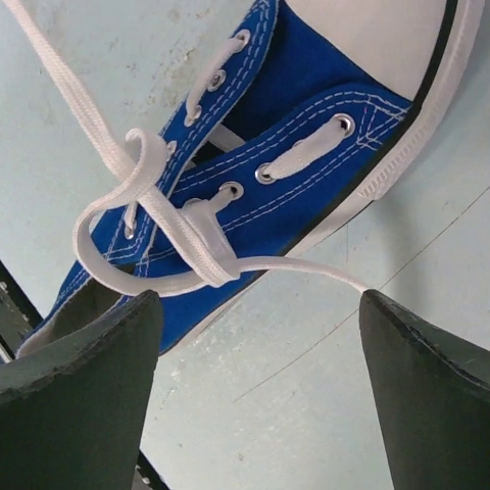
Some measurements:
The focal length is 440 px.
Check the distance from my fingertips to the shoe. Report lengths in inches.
2.5in
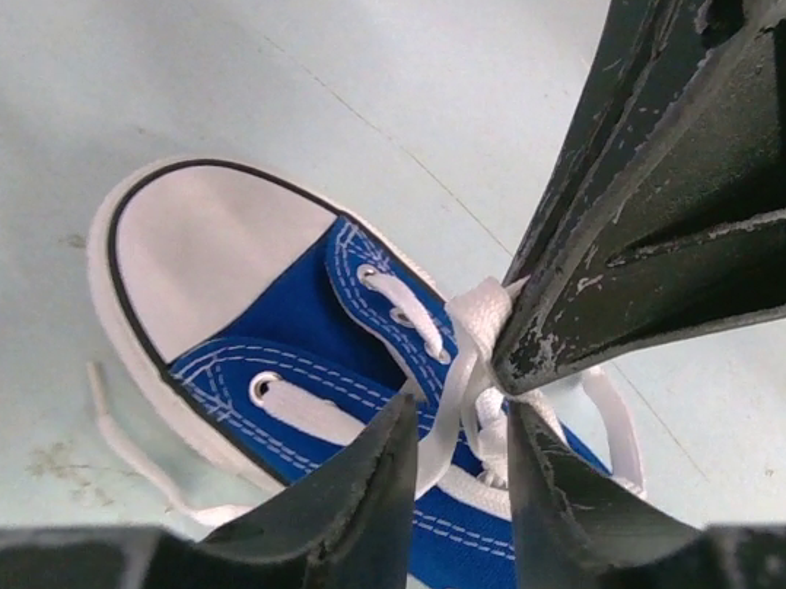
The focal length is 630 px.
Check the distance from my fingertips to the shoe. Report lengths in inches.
2.5in
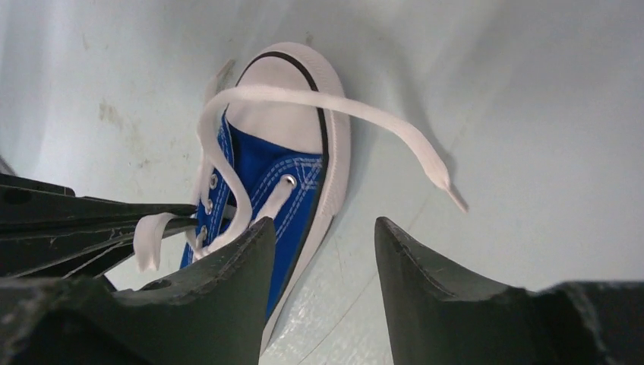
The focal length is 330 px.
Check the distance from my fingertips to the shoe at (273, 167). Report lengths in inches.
2.2in
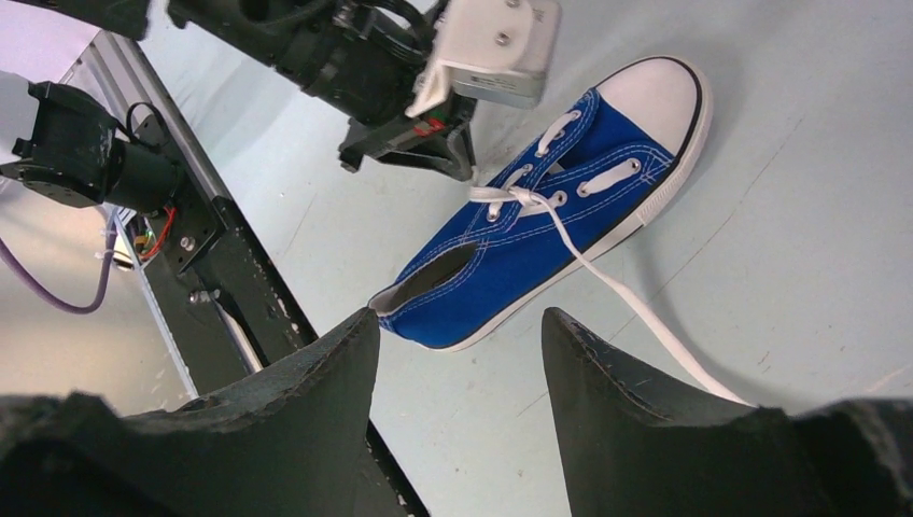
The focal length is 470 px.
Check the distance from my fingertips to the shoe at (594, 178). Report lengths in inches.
6.4in
